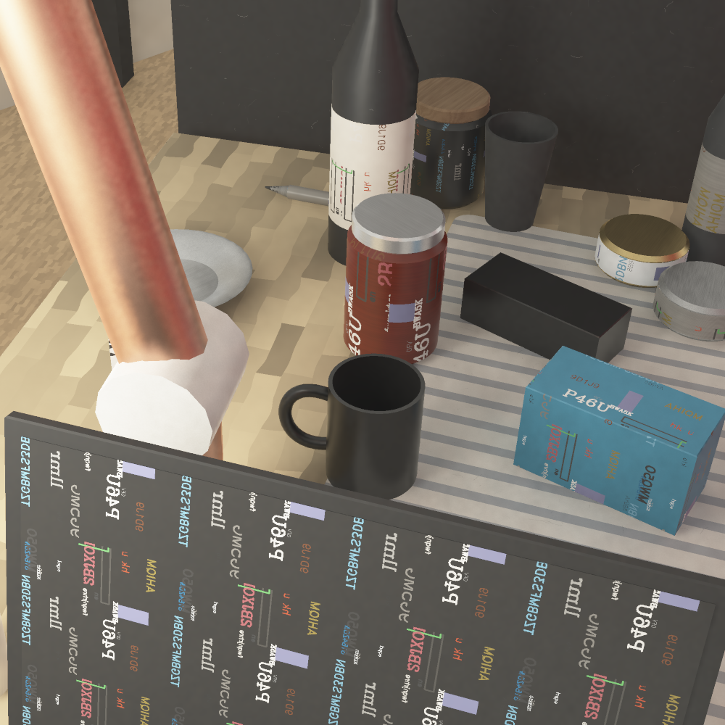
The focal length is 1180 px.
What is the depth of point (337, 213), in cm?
109.5
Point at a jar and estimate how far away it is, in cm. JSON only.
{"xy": [449, 141], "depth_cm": 116.0}
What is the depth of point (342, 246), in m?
1.110
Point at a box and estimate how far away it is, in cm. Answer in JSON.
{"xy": [618, 438], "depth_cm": 83.1}
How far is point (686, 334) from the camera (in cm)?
103.8
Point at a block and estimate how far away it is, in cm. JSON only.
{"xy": [543, 310], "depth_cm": 99.1}
